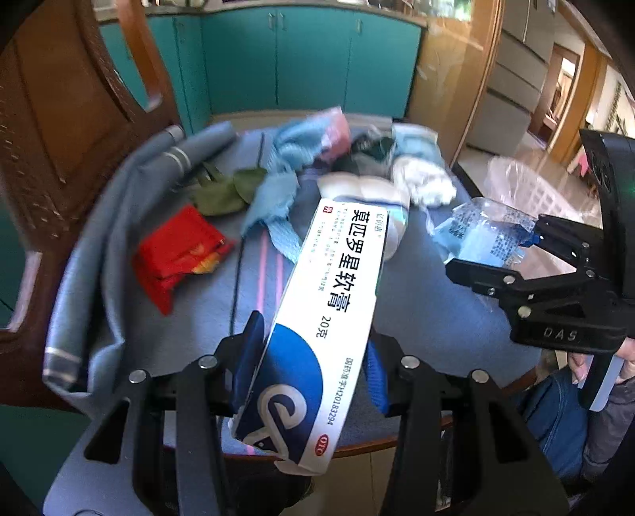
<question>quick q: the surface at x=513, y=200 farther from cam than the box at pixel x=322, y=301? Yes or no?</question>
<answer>yes</answer>
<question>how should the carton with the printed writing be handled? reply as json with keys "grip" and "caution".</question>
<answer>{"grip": "hold it gently by its two long sides", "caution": "don't squeeze hard or the cardboard may crush"}</answer>
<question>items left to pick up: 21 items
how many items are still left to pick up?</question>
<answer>21 items</answer>
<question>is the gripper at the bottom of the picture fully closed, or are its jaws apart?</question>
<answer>its jaws are apart, with a carton between them.</answer>
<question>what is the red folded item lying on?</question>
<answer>the grey-blue striped cloth</answer>
